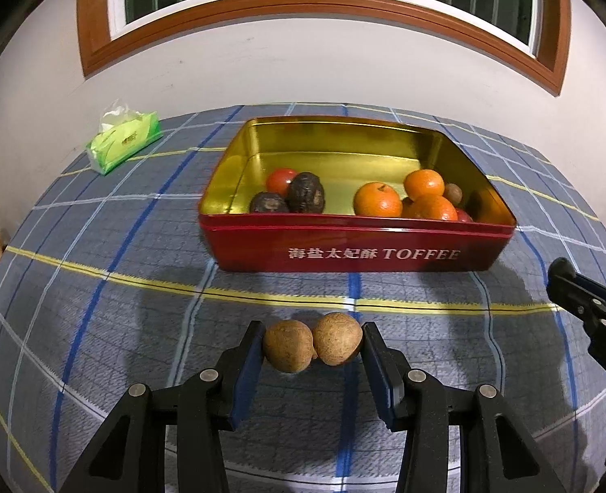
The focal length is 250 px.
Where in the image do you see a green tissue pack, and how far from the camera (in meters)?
(124, 143), 0.310 meters

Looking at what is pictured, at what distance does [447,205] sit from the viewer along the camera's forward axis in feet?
0.544

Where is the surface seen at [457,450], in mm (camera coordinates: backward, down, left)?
(-85, 115, -88)

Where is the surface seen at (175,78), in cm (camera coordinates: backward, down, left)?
(-50.1, -46.0, 34.8)

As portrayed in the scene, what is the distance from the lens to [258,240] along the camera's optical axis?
150mm

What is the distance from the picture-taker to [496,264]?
17.6 cm

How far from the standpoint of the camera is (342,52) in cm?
46.9

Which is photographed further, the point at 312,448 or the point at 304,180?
the point at 304,180

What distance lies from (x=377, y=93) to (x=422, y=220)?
0.567 metres

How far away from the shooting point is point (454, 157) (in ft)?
0.753

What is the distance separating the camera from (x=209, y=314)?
0.151 metres

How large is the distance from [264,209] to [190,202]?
0.329ft

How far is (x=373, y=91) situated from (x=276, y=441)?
2.269ft

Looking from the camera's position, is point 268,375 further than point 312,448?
Yes

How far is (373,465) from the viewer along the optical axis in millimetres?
88

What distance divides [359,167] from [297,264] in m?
0.159

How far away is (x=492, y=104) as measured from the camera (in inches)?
19.24

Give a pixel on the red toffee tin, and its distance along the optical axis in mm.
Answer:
(351,247), 154 mm

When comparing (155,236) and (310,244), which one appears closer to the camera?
(310,244)
